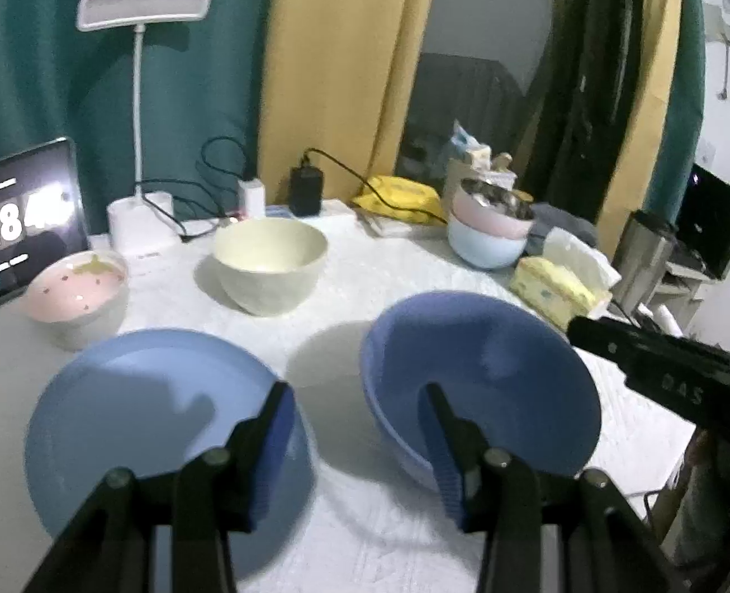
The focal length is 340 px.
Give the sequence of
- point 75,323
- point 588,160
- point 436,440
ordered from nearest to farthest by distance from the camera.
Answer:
point 436,440 < point 75,323 < point 588,160

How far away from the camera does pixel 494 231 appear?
1.350ft

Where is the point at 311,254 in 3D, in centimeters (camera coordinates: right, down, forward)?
(-5.7, -4.6, 36.7)

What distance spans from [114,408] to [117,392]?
0.013 meters

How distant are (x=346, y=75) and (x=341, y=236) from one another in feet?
0.786

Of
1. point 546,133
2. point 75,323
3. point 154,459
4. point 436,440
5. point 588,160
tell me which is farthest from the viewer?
point 546,133

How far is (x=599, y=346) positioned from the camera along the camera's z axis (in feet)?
0.511

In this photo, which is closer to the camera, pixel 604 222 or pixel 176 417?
pixel 176 417

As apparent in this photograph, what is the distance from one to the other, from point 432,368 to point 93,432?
265 mm

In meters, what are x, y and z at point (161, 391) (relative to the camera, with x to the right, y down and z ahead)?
(-0.157, 0.072, 0.224)

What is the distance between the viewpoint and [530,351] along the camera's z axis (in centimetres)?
24.9

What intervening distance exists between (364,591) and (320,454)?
0.340 feet

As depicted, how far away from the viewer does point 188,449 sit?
19.7 centimetres

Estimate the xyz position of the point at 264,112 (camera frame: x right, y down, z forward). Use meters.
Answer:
(-0.136, -0.256, 0.412)

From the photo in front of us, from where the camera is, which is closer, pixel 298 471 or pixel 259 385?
pixel 298 471

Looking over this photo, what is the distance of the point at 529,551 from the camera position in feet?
0.150

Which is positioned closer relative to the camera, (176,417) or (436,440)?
(436,440)

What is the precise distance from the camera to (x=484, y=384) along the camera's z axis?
0.883ft

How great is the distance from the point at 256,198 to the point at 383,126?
0.772ft

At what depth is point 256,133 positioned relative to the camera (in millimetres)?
463

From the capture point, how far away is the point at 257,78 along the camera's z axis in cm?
40.4

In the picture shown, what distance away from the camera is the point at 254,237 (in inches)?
14.43

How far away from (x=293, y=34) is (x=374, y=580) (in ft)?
1.812
